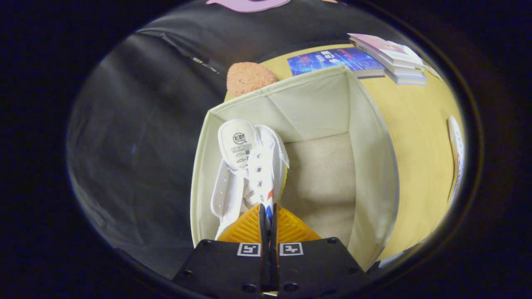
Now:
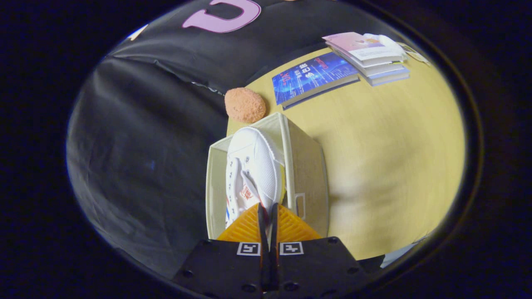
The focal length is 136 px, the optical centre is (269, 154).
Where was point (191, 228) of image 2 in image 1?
[168, 226]
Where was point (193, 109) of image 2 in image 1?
[187, 85]
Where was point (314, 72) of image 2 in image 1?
[339, 59]
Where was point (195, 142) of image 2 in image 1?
[184, 123]
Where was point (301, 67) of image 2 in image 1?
[323, 53]
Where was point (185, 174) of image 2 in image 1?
[165, 159]
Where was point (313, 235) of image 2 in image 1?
on the gripper
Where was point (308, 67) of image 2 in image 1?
[331, 54]
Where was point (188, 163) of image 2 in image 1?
[170, 146]
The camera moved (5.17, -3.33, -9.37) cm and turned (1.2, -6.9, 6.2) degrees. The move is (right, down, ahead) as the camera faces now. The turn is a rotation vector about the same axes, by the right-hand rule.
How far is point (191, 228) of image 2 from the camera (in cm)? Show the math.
Match in image 1: (168, 226)
Lens distortion: too large to triangulate
Depth ≈ 48.4 cm
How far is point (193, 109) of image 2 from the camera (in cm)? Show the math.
Match in image 1: (187, 85)
Lens distortion: too large to triangulate
Depth ≈ 57.3 cm
